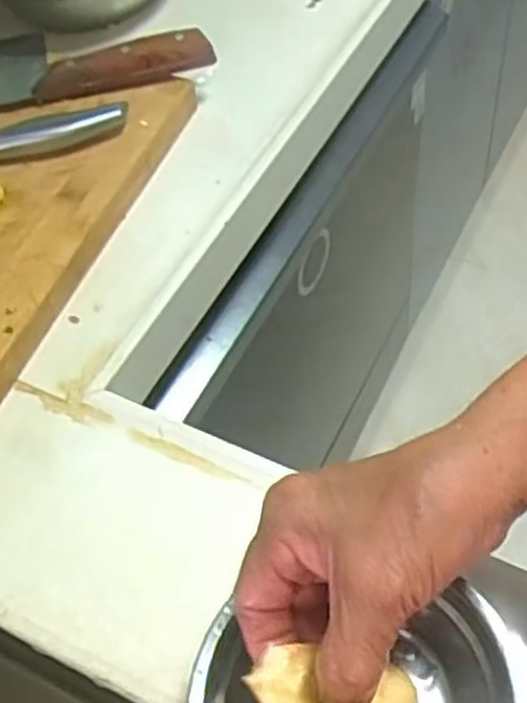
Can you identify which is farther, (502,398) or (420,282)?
(420,282)

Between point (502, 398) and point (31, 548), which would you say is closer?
point (502, 398)

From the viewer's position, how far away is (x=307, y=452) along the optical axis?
1.369 meters

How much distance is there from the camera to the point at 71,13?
2.160 feet

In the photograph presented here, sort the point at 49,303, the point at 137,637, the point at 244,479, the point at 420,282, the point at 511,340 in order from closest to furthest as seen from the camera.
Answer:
the point at 137,637
the point at 244,479
the point at 49,303
the point at 511,340
the point at 420,282

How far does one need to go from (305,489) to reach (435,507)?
48 millimetres

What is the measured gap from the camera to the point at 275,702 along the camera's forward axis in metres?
0.275

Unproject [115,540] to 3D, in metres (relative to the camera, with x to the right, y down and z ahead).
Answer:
(-0.075, 0.097, 0.414)

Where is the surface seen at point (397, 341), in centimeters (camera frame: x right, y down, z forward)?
(26.4, -1.9, 151.6)

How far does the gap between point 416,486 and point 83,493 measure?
22.7 centimetres

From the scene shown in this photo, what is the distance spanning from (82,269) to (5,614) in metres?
0.210

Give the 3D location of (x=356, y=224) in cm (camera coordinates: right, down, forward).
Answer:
(17.5, -23.8, 145.6)

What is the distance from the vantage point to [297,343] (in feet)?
4.656

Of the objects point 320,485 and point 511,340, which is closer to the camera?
point 320,485

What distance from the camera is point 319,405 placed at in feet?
4.612

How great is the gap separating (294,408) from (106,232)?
0.903 meters

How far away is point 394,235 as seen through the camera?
149.1cm

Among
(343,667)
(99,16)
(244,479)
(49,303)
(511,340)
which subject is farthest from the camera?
(511,340)

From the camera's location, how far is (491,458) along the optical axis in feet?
0.858

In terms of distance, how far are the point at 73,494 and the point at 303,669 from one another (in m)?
0.189

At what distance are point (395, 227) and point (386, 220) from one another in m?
0.027

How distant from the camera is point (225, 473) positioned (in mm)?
424

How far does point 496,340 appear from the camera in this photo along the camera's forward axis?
136.6cm
